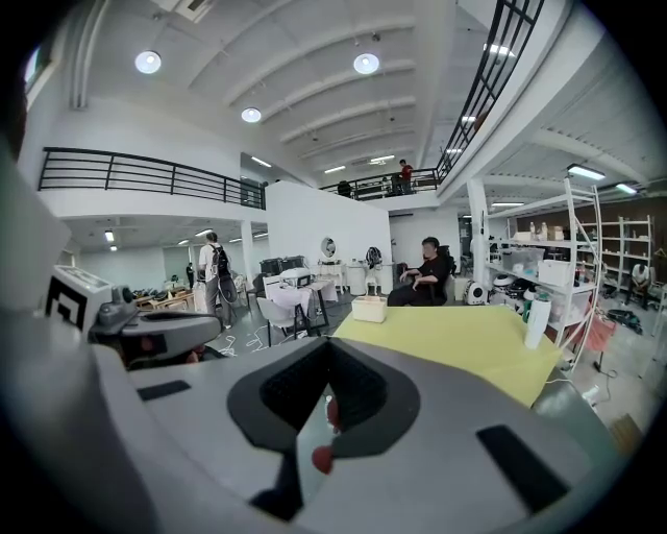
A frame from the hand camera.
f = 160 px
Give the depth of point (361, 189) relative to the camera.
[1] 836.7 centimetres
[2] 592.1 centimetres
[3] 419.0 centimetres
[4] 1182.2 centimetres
[2] 592.1 centimetres
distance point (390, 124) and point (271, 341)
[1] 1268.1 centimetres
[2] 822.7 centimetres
[2] 822.7 centimetres
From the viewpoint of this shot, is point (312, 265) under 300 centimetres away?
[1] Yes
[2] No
[2] No
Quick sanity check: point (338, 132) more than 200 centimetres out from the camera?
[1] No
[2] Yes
[2] Yes
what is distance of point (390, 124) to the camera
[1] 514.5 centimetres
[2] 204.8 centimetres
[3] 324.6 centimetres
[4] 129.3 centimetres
[1] 514.5 centimetres
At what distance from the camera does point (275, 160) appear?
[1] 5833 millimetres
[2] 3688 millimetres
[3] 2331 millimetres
[1] 5833 millimetres
